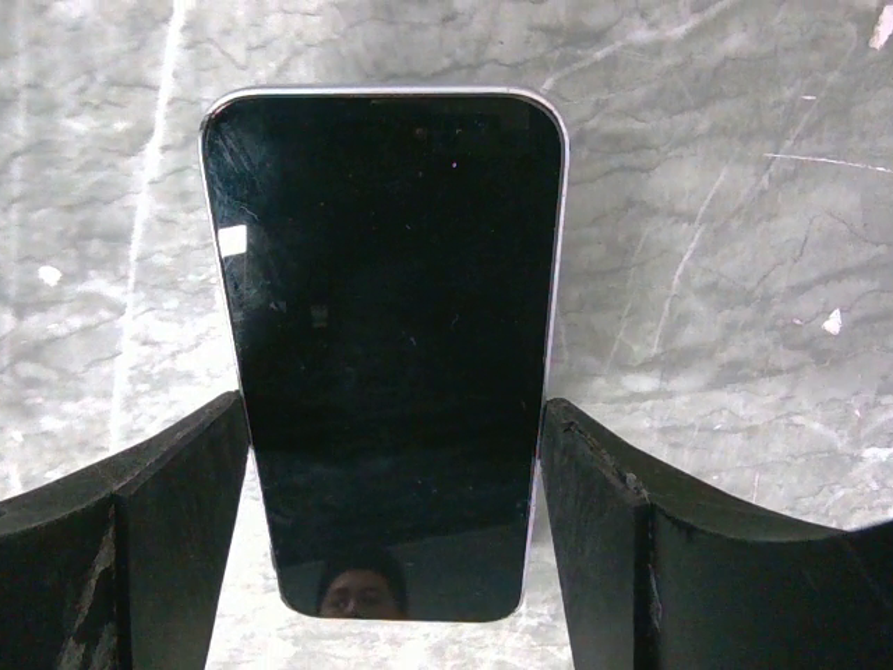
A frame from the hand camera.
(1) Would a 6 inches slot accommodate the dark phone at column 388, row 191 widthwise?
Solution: yes
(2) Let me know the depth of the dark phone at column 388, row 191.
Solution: approx. 4.7 inches
